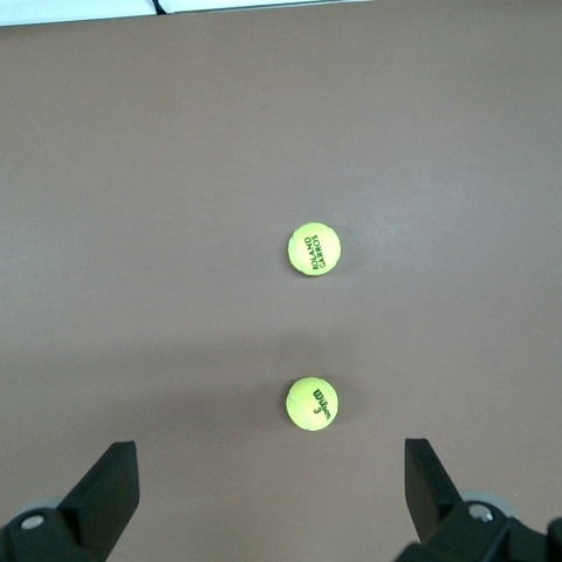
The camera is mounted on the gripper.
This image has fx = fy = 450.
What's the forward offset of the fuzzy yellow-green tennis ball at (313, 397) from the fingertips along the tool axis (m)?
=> 0.393
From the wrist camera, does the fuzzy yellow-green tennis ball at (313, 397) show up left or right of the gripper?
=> right
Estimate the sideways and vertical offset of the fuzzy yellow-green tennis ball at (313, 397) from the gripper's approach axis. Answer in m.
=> right by 0.029 / down by 0.131
